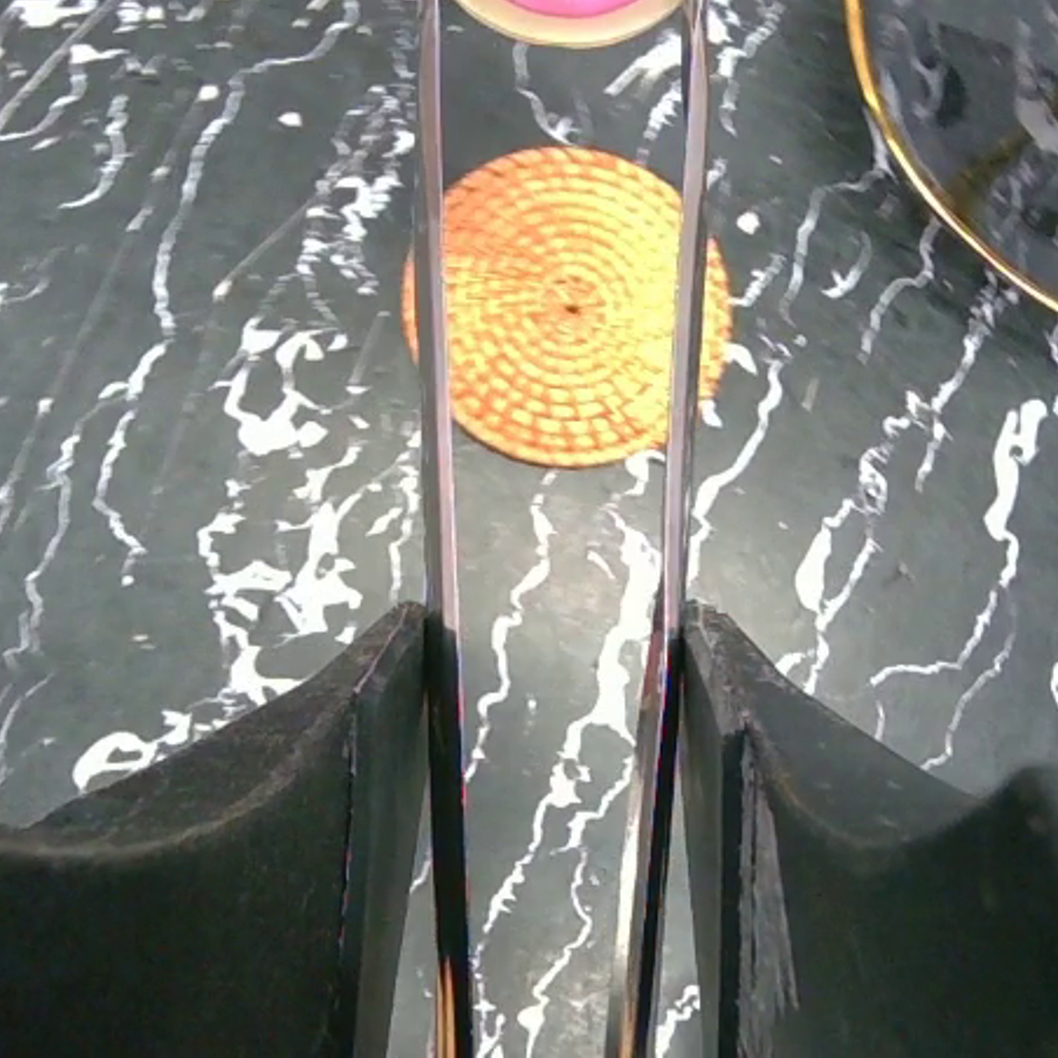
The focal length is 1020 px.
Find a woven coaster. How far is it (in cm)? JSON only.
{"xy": [560, 216], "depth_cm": 33.3}
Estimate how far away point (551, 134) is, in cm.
34.1
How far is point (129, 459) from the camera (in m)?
0.308
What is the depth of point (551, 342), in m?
0.328
